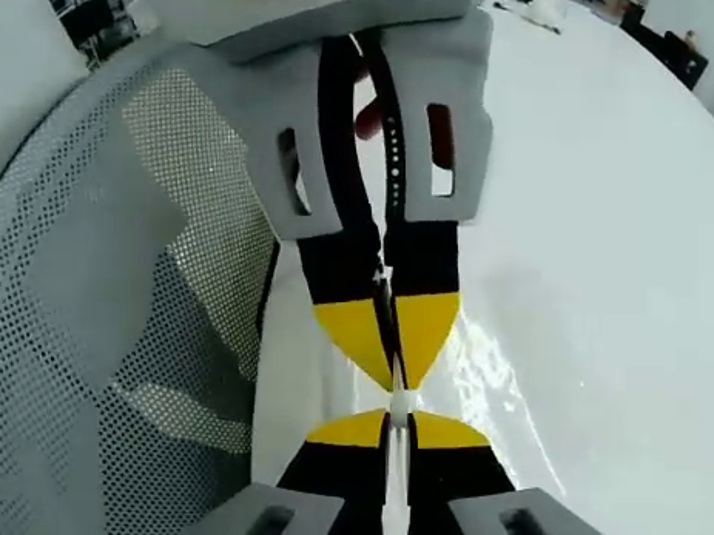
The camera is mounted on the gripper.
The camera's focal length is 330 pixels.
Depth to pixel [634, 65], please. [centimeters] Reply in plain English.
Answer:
About 52.8 centimeters.
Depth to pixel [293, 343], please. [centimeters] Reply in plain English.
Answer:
About 19.9 centimeters.
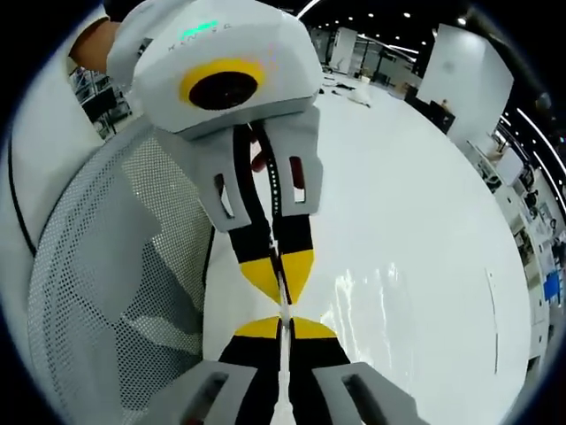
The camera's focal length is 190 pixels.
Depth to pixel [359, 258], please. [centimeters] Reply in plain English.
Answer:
About 23.2 centimeters.
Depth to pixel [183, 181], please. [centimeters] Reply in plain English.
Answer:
About 23.4 centimeters.
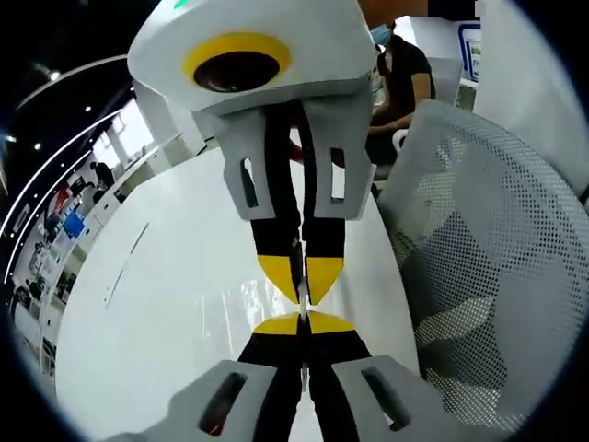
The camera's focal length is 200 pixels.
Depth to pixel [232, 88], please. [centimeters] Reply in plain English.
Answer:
About 4.5 centimeters.
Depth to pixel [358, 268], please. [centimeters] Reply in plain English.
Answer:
About 21.3 centimeters.
